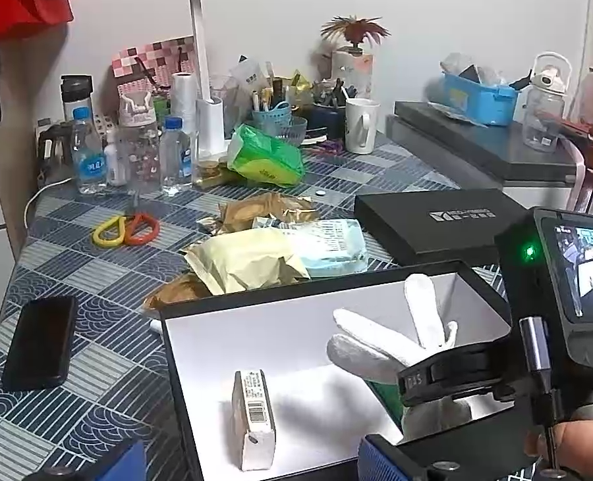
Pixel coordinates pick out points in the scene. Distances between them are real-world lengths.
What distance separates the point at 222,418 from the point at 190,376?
51 millimetres

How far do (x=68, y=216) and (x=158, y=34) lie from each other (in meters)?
0.625

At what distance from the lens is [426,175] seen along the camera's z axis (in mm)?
1062

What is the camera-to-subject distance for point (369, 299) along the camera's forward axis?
486mm

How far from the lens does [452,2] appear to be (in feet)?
4.491

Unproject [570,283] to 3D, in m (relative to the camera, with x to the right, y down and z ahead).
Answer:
(0.120, 0.014, 0.190)

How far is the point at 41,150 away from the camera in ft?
3.188

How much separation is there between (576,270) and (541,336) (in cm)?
4.0

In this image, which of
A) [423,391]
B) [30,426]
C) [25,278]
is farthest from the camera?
[25,278]

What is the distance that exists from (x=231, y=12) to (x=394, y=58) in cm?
50.2

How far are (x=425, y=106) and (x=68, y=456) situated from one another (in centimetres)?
132.2

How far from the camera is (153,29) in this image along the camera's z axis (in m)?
1.178

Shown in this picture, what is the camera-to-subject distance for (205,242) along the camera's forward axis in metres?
0.583

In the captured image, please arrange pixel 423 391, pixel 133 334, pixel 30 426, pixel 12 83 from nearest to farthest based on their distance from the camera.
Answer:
pixel 423 391
pixel 30 426
pixel 133 334
pixel 12 83

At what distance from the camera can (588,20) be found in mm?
1523

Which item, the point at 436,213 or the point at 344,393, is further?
the point at 436,213

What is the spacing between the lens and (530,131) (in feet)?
3.734

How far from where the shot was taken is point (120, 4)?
3.661 feet

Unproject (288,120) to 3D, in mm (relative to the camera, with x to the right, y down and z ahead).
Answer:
(-16, -290, 1163)

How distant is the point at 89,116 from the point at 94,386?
23.04 inches

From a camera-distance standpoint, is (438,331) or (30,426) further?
(30,426)

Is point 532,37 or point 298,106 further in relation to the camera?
point 532,37

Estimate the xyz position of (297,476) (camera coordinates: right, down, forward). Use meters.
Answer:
(0.002, 0.139, 0.267)
